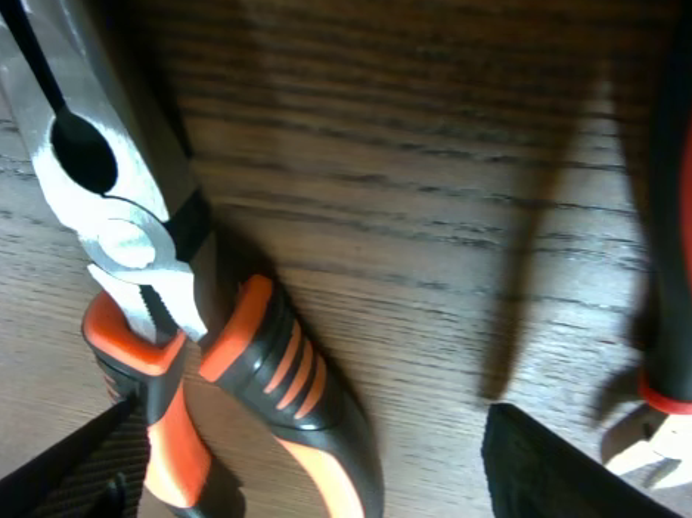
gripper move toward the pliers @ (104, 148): left 3 cm; up 6 cm; back 1 cm
